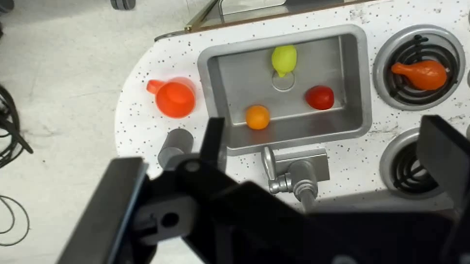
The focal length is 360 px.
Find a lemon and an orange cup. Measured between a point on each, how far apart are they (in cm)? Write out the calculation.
Lemon: at (284, 53), depth: about 55.8 cm
Orange cup: at (174, 91), depth: about 49.5 cm
Difference in the image plane: about 16.8 cm
Depth difference = 55.8 - 49.5 = 6.3 cm
Straight-line distance = sqrt(difference in the image plane^2 + depth difference^2) = sqrt(16.8^2 + 6.3^2) = 17.9 cm
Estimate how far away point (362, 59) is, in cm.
52.7
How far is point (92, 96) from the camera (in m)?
1.153
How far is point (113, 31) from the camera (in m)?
1.081
